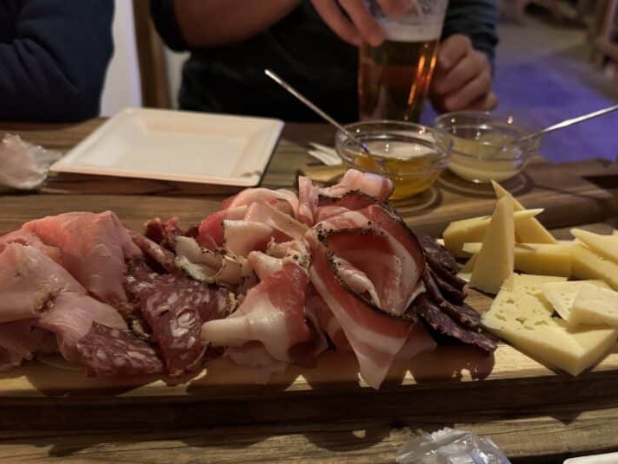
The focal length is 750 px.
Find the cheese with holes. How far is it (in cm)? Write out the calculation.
Position in the image: (544, 328)
Edges: (495, 299), (599, 359)
Apparent span = √((599 − 495)² + (359 − 299)²) = 120 px
Real span ≈ 6.7 cm
Distance from the camera = focal length × real span ÷ apparent span = 750 × 6.7 ÷ 120 = 41.9 cm
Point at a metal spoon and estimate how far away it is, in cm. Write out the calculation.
Position in the image: (323, 115)
Edges: (265, 69), (384, 164)
Apparent span = √((384 − 265)² + (164 − 69)²) = 152 px
Real span ≈ 11.7 cm
Distance from the camera = focal length × real span ÷ apparent span = 750 × 11.7 ÷ 152 = 57.7 cm
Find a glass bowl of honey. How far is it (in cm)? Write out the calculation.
Position in the image: (397, 153)
Edges: (334, 140), (447, 164)
Apparent span = √((447 − 334)² + (164 − 140)²) = 116 px
Real span ≈ 8.7 cm
Distance from the camera = focal length × real span ÷ apparent span = 750 × 8.7 ÷ 116 = 56.2 cm
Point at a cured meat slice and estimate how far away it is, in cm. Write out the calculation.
Position in the image: (358, 319)
Edges: (308, 238), (389, 368)
Apparent span = √((389 − 308)² + (368 − 238)²) = 153 px
Real span ≈ 7.8 cm
Distance from the camera = focal length × real span ÷ apparent span = 750 × 7.8 ÷ 153 = 38.2 cm
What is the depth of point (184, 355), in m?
0.38
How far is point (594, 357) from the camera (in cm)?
40.8
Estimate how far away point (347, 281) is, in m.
0.39
